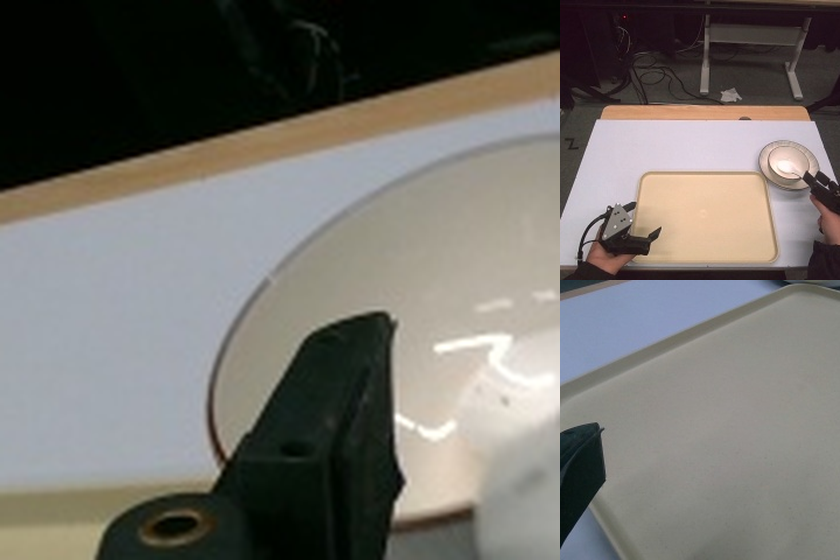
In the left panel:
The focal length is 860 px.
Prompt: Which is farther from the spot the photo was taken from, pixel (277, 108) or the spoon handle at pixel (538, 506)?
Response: Pixel (277, 108).

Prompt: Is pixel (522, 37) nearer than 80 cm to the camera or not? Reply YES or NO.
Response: NO.

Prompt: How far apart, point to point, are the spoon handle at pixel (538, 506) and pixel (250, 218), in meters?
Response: Roughly 0.329 m.

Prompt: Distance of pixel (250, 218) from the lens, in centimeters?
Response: Roughly 42.7 cm.

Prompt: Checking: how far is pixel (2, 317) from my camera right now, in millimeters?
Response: Roughly 463 mm from the viewpoint.

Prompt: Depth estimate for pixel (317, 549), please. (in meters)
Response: The depth is 0.074 m.

